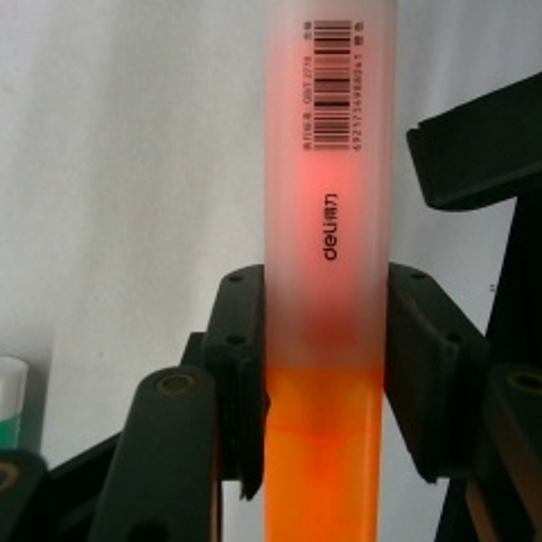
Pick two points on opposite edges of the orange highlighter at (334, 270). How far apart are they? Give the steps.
True size ≈ 2.0 cm
Edges: (264, 269), (386, 272)
Size in the image = √((386 − 264)² + (272 − 269)²) = 122 px
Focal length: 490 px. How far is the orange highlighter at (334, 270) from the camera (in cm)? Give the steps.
Depth = focal length × true size / size in the image = 490 × 2.0 / 122 = 8.0 cm
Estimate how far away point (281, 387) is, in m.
0.083
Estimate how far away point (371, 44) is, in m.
0.074
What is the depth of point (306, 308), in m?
0.079
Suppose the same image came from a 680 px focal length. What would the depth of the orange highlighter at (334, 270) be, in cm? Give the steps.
Depth = focal length × true size / size in the image = 680 × 2.0 / 122 = 11.1 cm
